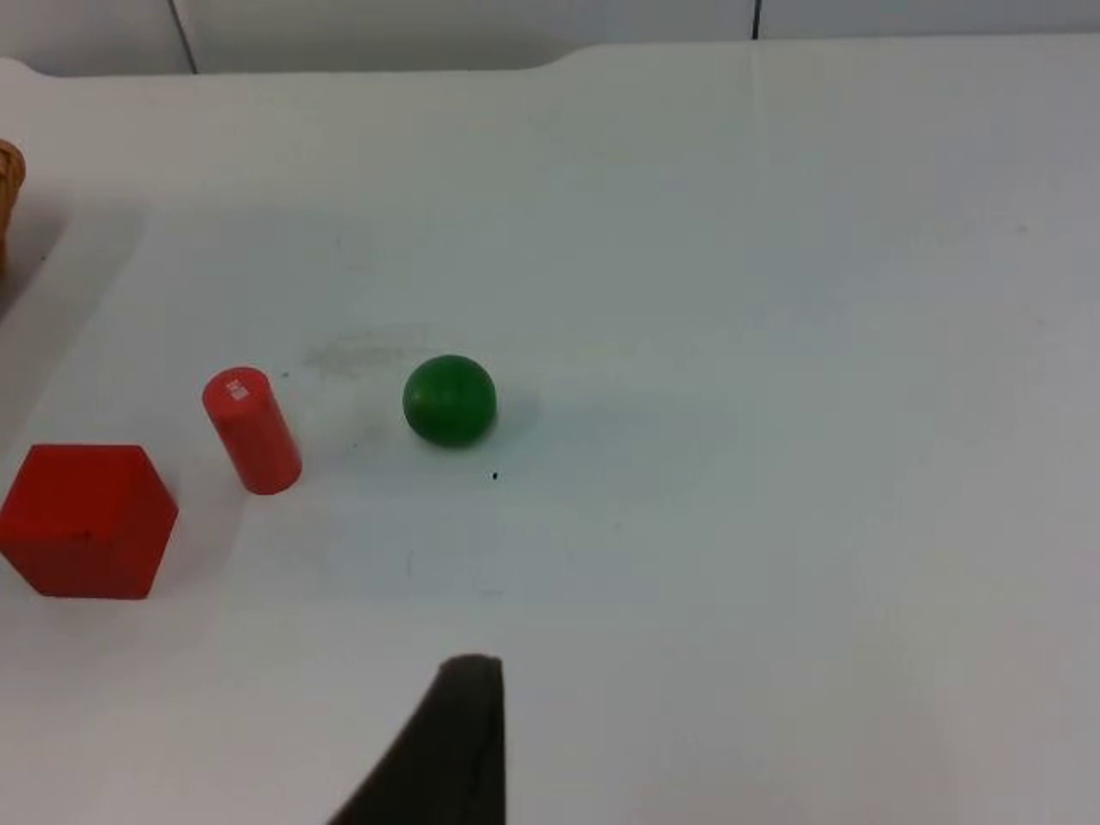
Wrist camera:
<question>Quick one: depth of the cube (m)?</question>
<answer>Around 0.427 meters.</answer>
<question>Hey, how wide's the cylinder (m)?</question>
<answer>Just about 0.028 meters.</answer>
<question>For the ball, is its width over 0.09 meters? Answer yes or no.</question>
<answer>No.</answer>
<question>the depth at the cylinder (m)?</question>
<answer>0.459 meters from the camera.</answer>
